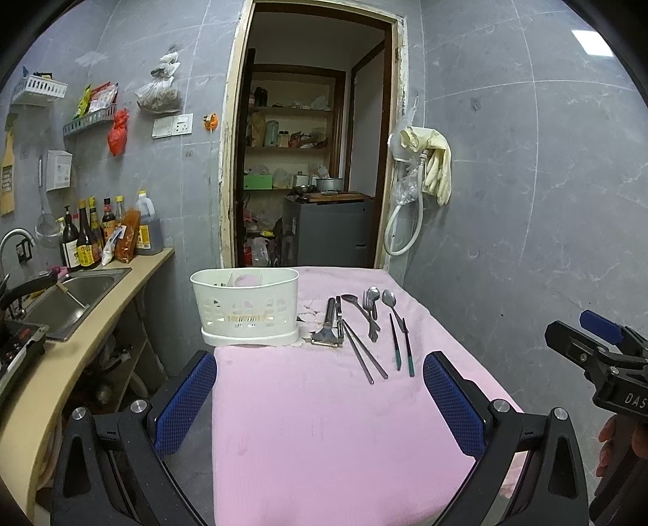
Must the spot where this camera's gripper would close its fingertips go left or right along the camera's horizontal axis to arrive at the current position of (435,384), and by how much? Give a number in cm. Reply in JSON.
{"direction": "right", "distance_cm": 4.9}

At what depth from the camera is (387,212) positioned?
1.076 m

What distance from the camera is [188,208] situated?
0.850 m

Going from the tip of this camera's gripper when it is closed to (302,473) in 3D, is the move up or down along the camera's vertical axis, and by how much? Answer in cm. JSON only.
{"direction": "down", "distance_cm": 18.2}

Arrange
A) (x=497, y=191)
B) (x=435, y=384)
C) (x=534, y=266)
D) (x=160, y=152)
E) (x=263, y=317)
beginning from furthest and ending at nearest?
(x=160, y=152), (x=497, y=191), (x=534, y=266), (x=263, y=317), (x=435, y=384)

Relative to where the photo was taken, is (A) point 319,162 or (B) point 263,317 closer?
(B) point 263,317

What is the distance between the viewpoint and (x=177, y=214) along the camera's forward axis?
847 millimetres

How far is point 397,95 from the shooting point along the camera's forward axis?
84.4 centimetres

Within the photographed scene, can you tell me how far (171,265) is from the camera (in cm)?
91.8

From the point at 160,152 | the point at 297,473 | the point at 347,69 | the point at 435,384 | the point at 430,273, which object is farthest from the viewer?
the point at 347,69

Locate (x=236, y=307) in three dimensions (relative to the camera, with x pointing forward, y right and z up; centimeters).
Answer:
(38.7, -13.6, -4.1)

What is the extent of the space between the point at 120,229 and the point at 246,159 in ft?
5.110

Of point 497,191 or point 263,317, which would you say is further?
point 497,191

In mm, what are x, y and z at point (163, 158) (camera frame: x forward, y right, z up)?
(736, -606, 477)

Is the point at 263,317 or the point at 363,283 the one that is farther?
the point at 363,283

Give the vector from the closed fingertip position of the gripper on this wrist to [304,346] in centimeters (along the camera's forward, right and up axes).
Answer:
(31.0, -2.9, -8.2)

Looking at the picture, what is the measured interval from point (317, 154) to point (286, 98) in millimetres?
626

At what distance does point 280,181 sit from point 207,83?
1428 mm

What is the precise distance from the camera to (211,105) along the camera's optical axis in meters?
0.703

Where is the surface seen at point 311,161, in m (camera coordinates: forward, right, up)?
(2.109, -0.087, 1.116)

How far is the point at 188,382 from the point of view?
80 mm

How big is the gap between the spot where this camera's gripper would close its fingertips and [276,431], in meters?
0.220

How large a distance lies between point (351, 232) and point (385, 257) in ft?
1.218

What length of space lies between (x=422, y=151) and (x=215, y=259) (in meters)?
0.934

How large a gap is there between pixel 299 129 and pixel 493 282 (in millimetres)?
2045

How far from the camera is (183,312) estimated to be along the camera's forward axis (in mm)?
1016

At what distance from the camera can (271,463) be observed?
0.230 metres
